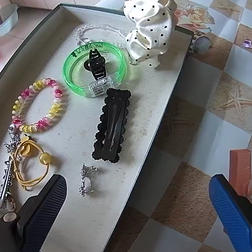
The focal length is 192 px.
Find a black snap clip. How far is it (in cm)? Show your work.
Pixel: (111, 130)
Endpoints: (99, 122), (125, 127)
Apparent size = √((125 − 99)² + (127 − 122)²) = 26 px
True size ≈ 2.7 cm
Depth = focal length × true size / apparent size = 192 × 2.7 / 26 = 19.9 cm
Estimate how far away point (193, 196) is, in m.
0.181
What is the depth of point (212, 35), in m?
0.256
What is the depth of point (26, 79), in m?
0.229
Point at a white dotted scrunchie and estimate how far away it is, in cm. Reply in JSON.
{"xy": [151, 27], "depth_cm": 17.3}
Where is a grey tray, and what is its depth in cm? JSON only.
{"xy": [147, 112], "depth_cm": 21.1}
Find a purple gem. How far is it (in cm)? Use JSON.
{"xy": [248, 45], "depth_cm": 24.7}
